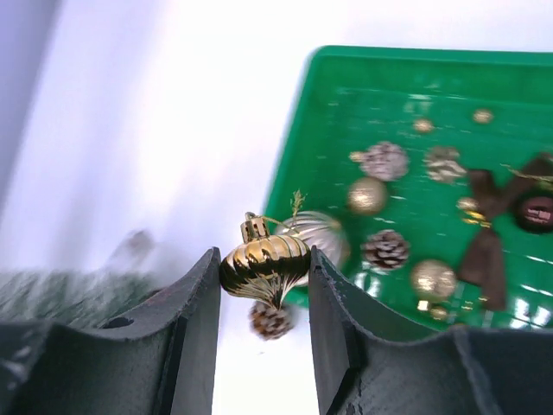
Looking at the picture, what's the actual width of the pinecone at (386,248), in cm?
approx. 3.7 cm

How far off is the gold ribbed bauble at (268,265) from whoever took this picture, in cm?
approx. 12.9 cm

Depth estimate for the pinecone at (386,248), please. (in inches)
approx. 11.9 in

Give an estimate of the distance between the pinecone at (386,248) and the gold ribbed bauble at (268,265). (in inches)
approx. 8.0 in

